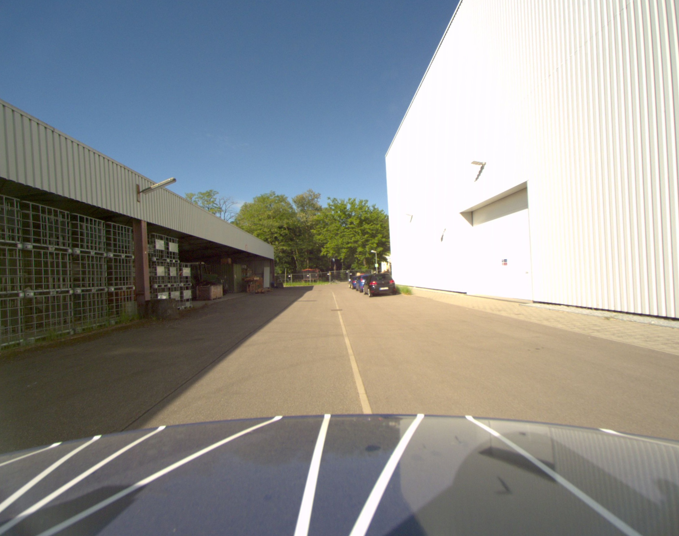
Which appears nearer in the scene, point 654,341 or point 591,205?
point 654,341

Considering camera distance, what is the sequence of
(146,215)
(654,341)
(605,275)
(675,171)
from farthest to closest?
1. (146,215)
2. (605,275)
3. (675,171)
4. (654,341)

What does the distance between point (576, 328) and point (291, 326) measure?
7.50 metres

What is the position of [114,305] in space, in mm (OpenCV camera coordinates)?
(-8434, 1425, 9883)

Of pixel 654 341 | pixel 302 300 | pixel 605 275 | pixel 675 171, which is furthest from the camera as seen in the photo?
pixel 302 300

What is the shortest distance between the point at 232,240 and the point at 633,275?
20408 mm

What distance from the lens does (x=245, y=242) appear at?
78.2 feet

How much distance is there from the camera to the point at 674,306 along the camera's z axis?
5995 mm

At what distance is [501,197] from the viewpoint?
1184cm

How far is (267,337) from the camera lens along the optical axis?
744 centimetres

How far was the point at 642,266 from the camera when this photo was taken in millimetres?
6539

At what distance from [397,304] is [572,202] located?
7.58 m

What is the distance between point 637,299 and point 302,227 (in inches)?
2046

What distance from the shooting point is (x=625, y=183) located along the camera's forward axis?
22.5 feet

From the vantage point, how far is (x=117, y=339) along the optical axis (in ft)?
24.7

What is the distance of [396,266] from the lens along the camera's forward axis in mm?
29304

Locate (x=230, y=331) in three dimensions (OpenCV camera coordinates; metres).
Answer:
(-3.37, 1.96, 8.28)

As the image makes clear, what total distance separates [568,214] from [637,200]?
5.91 feet

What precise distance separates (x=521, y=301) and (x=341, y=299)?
1028 centimetres

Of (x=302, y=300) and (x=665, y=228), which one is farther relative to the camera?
(x=302, y=300)

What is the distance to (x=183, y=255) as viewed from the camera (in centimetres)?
3286

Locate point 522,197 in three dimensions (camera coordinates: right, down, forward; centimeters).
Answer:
(714, -275, 1123)
